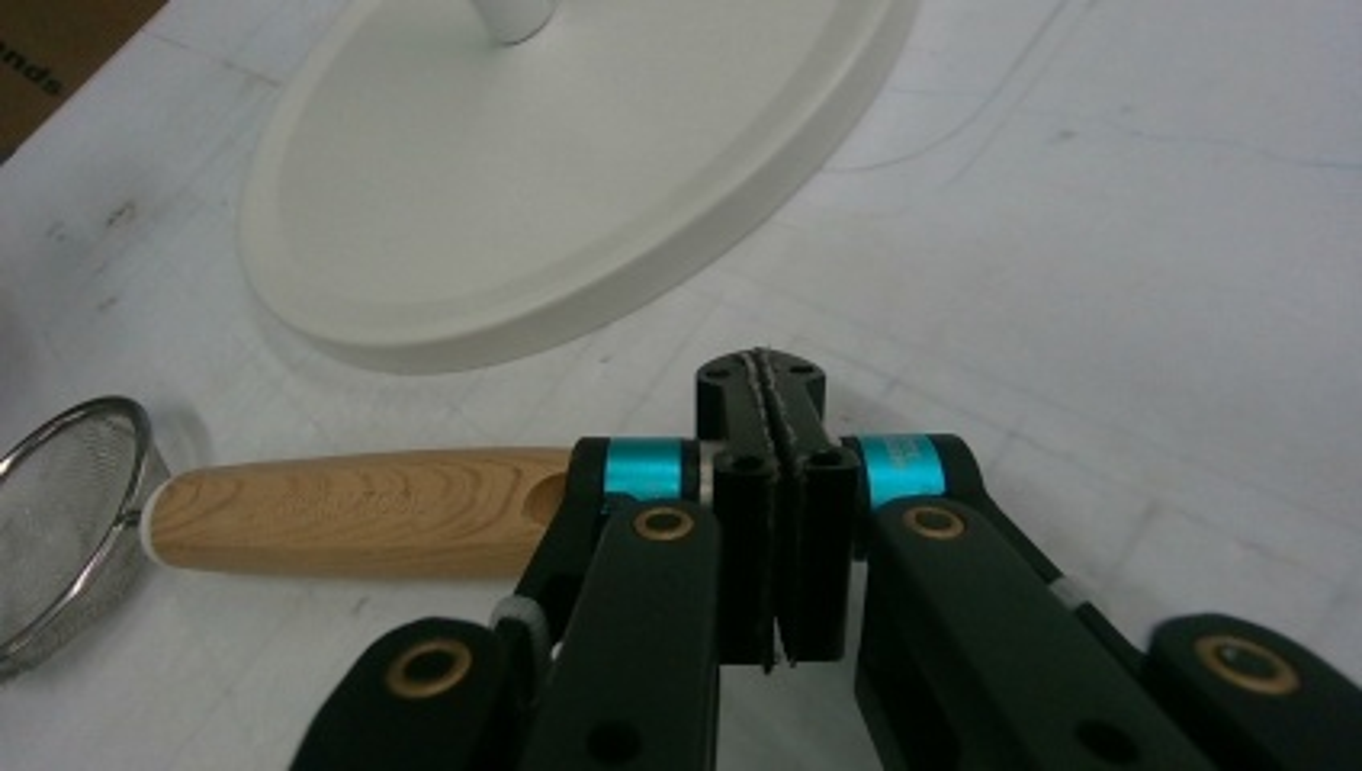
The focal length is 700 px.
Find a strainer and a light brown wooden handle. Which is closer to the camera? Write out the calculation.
Strainer: at (81, 473), depth ≈ 19.6 cm
Light brown wooden handle: at (438, 512), depth ≈ 10.8 cm
Comparison: 10.8 < 19.6
Closer: light brown wooden handle
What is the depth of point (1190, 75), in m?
0.118
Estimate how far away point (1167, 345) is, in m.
0.099
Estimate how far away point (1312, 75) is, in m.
0.110
